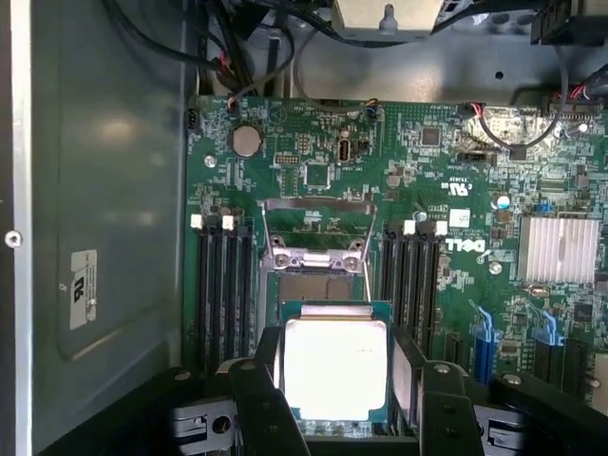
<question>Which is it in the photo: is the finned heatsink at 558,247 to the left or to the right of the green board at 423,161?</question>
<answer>right</answer>
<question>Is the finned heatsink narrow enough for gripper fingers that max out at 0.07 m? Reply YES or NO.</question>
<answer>YES.</answer>
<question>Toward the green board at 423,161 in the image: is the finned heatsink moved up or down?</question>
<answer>up</answer>
